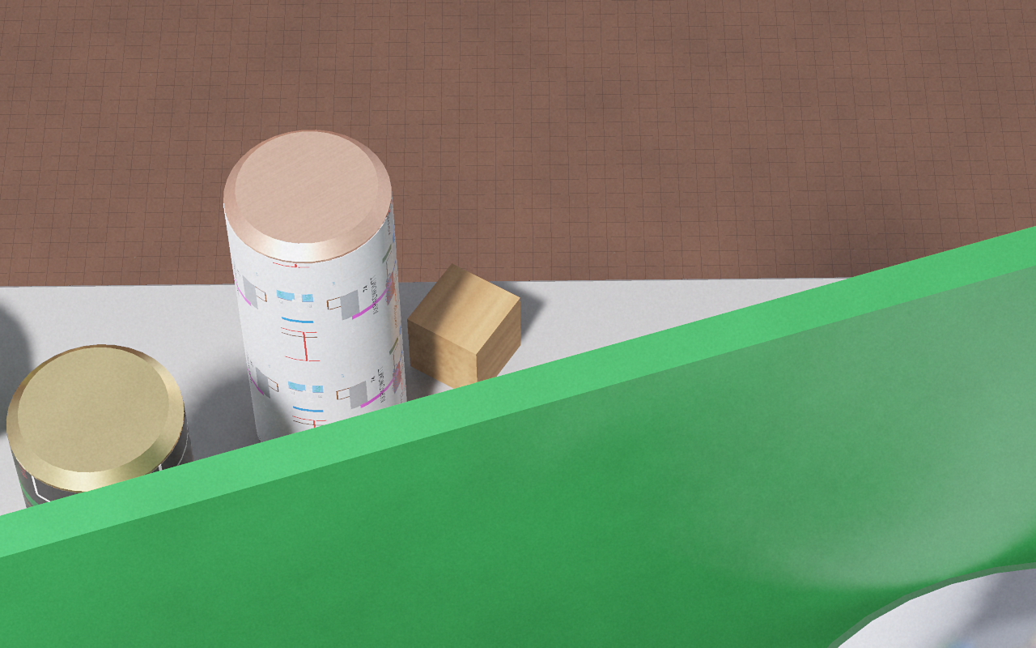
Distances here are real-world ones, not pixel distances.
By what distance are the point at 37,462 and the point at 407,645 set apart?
0.402 feet

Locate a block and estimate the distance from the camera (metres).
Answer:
(464, 329), 1.028 metres

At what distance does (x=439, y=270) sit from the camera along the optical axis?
6.982ft

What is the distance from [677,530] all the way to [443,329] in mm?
198

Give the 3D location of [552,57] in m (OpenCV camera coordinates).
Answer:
(0.026, -0.202, 2.245)

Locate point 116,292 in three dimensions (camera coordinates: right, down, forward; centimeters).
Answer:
(-14.6, -1.1, 107.4)

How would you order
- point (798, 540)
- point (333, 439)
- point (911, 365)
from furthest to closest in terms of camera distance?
point (798, 540) → point (911, 365) → point (333, 439)

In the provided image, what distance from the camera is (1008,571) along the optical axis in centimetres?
93.0

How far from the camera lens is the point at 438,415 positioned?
2.545 ft

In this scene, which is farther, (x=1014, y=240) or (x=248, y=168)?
(x=248, y=168)

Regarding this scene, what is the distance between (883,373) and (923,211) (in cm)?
135.1

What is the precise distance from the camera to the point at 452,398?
2.554 feet

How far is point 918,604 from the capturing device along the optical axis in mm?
926

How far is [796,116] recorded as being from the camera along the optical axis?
7.246 ft

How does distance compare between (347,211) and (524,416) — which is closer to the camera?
(524,416)

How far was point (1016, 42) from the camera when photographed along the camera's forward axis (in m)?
2.25

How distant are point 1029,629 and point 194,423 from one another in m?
0.30

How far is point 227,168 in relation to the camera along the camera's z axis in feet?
7.17
